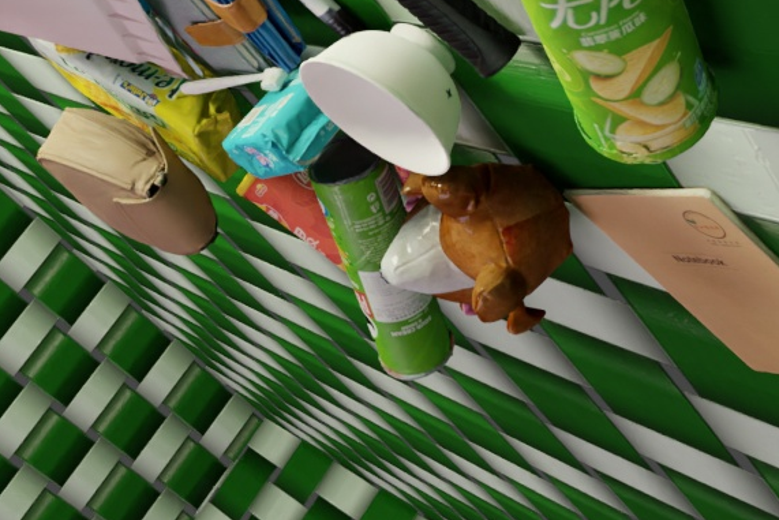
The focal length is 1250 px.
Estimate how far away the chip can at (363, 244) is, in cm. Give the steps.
Edges: (338, 133), (431, 374)
Actual span across the line of sight ≈ 22.6 cm
Span in pixels = √((431 - 338)² + (374 - 133)²) = 258 px
Distance = focal length · actual span / span in pixels = 1250 · 22.6 / 258 = 109.5 cm
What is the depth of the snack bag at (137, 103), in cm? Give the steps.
Edges: (31, 40), (243, 173)
Actual span across the line of sight ≈ 24.9 cm
Span in pixels = √((243 - 31)² + (173 - 40)²) = 250 px
Distance = focal length · actual span / span in pixels = 1250 · 24.9 / 250 = 124.5 cm
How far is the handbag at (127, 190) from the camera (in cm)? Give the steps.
Edges: (52, 128), (215, 236)
Actual span across the line of sight ≈ 19.5 cm
Span in pixels = √((215 - 52)² + (236 - 128)²) = 196 px
Distance = focal length · actual span / span in pixels = 1250 · 19.5 / 196 = 124.4 cm
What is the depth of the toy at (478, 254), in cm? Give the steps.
Edges: (403, 188), (569, 256)
Actual span across the line of sight ≈ 13.6 cm
Span in pixels = √((569 - 403)² + (256 - 188)²) = 179 px
Distance = focal length · actual span / span in pixels = 1250 · 13.6 / 179 = 95.0 cm
